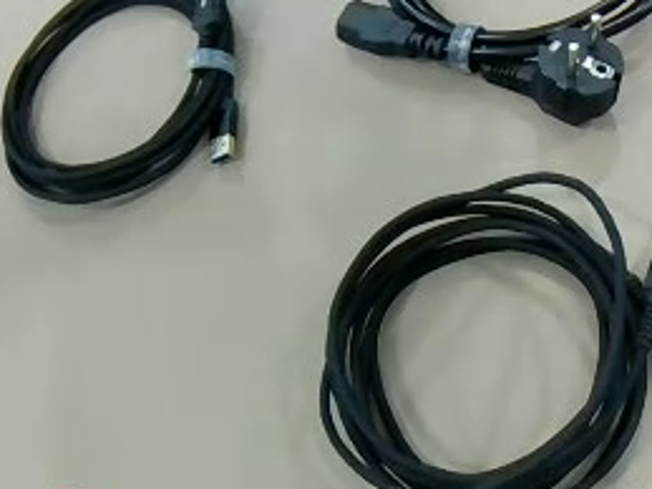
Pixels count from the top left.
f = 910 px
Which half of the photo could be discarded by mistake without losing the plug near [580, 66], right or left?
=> left
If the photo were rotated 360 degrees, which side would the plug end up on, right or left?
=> right
